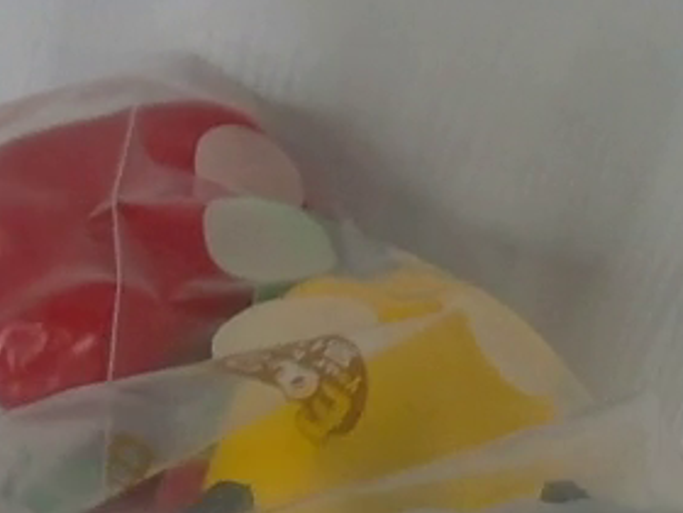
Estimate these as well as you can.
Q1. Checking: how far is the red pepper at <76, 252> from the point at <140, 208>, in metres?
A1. 0.019 metres.

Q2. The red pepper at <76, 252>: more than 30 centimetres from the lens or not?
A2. No.

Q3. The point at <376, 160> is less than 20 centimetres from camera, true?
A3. No.

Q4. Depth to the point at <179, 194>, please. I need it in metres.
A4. 0.240 metres.

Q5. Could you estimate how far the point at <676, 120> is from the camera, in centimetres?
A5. 24.7 centimetres.

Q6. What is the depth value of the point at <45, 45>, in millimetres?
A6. 311 millimetres.

